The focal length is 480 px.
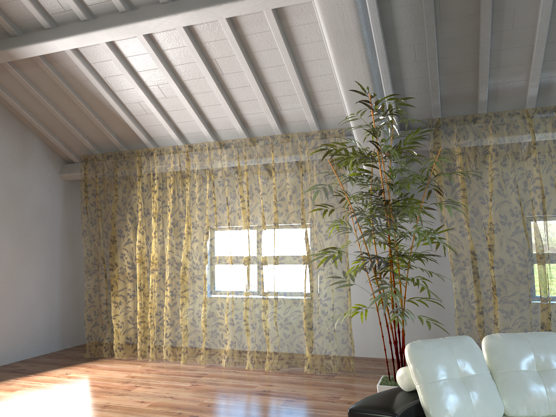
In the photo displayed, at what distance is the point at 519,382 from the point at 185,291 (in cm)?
2030

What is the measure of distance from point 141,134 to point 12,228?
6.37 feet

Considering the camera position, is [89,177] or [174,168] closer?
[174,168]

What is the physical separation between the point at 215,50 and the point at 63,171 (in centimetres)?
323

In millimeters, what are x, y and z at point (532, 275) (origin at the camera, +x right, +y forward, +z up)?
(4782, 9033, -1248)

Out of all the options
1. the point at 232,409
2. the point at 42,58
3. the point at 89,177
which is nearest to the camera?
the point at 232,409

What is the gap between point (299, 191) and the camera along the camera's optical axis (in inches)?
523

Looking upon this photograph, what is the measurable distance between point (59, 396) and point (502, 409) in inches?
146

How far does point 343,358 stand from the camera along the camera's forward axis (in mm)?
11812

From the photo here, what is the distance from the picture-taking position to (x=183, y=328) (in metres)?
21.2

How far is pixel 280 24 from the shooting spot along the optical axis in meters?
4.25

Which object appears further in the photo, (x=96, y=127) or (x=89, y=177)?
(x=89, y=177)

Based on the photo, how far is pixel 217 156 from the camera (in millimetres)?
14326

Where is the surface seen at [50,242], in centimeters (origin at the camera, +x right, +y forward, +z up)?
(-302, 641, -45)

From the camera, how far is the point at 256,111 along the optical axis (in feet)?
17.3

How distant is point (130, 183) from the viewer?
52.7ft

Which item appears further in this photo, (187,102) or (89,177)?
(89,177)

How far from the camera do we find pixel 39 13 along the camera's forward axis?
14.6 feet

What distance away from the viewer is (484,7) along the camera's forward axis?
12.4 feet

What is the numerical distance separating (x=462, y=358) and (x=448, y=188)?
8957 mm

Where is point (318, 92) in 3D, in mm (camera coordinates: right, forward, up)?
(412, 4904, 1186)

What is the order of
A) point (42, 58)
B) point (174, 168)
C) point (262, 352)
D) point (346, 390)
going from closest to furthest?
point (346, 390) < point (42, 58) < point (262, 352) < point (174, 168)

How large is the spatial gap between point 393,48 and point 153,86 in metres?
2.52
